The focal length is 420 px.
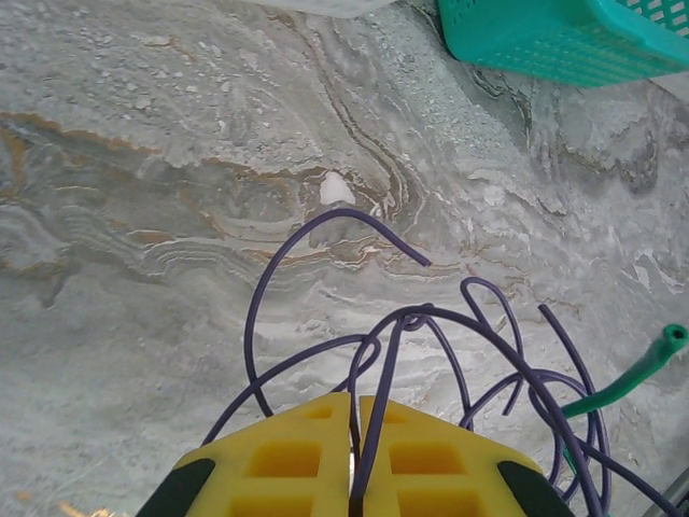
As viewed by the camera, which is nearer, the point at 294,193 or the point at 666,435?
the point at 294,193

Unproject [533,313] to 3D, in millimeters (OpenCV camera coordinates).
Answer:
(134, 40, 308)

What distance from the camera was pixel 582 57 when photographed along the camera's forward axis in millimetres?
276

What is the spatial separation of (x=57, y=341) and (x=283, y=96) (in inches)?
5.72

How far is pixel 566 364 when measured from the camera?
1.065ft

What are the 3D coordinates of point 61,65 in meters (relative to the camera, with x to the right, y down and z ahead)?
(-0.109, -0.073, 0.158)

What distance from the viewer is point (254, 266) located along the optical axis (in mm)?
192

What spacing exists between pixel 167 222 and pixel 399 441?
0.140 m

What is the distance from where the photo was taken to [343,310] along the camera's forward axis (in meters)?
0.216

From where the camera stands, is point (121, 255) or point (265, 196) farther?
point (265, 196)

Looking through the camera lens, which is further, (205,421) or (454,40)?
(454,40)

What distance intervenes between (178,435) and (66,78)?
0.144m

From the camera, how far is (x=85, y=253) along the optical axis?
0.155 metres

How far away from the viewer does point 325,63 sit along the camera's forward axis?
227 mm

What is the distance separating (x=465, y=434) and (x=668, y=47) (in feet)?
0.864

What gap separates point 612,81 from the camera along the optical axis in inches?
13.77

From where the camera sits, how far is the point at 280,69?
211 mm
